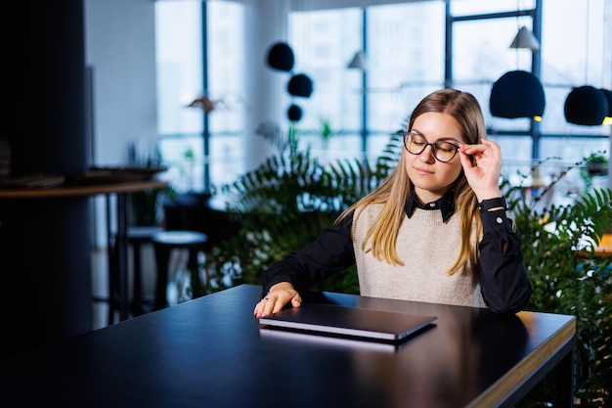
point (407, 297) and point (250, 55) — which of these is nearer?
point (407, 297)

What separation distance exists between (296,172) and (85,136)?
1.72 m

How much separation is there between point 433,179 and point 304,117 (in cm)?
993

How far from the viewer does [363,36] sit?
11.3 m

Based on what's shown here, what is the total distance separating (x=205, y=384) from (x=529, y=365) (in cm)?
60

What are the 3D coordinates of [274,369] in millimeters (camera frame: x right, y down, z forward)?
(-54, 280, 1456)

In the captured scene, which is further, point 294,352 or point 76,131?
point 76,131

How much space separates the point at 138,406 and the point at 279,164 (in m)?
2.67

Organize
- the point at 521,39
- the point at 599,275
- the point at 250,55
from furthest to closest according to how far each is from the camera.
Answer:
1. the point at 250,55
2. the point at 521,39
3. the point at 599,275

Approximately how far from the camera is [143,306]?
20.5 ft

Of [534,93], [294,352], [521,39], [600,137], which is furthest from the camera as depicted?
[600,137]

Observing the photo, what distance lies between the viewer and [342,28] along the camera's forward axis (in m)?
11.5

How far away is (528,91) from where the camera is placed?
3.49 meters

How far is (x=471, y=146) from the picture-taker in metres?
2.06

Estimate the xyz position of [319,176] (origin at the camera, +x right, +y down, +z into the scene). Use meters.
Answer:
(0.06, -0.12, 3.72)

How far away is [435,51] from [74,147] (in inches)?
272

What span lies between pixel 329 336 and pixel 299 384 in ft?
1.05

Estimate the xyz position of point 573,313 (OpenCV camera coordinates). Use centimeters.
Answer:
(84, 35, 271)

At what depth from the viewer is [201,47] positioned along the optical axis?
38.0ft

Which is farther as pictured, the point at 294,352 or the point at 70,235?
the point at 70,235

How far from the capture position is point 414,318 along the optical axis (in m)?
1.77

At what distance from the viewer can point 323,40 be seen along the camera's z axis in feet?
38.5

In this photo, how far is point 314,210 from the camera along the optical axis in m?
3.68
